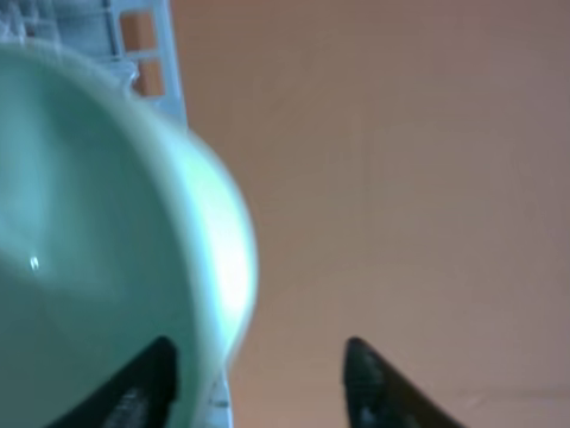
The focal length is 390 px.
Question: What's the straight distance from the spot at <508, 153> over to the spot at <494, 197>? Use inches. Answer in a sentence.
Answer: The vector from the spot at <508, 153> to the spot at <494, 197> has a length of 2.0 in.

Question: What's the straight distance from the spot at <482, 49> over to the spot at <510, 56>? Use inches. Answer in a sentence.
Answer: The vector from the spot at <482, 49> to the spot at <510, 56> has a length of 1.2 in.

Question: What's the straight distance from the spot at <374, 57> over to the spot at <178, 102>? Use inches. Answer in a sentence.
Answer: The vector from the spot at <374, 57> to the spot at <178, 102> has a length of 9.4 in.

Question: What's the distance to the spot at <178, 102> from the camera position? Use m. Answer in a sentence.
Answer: Seen from the camera, the spot at <178, 102> lies at a depth of 0.293 m.

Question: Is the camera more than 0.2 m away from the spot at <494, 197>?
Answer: yes

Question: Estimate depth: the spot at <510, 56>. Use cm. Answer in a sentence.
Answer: The camera sees the spot at <510, 56> at a depth of 42.1 cm.

